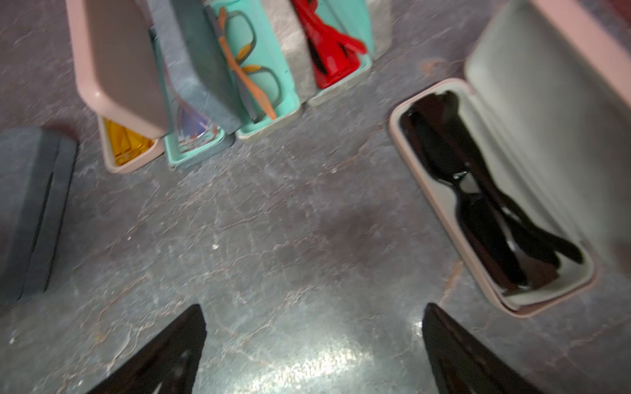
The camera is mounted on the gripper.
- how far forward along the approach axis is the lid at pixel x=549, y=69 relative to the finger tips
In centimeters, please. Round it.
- 8 cm
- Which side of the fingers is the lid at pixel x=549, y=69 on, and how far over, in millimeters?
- 138 mm right
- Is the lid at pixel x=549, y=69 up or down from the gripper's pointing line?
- up
